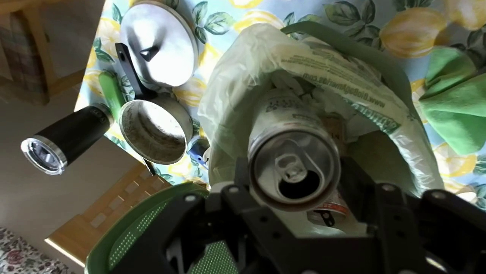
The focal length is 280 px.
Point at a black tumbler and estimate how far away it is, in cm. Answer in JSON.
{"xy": [68, 137], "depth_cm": 58.8}
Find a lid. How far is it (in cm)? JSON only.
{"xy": [160, 46], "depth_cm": 51.3}
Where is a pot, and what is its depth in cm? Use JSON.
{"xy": [155, 131], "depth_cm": 67.6}
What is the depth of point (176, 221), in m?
0.101
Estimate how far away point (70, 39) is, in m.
1.588
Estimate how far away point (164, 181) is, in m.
0.997
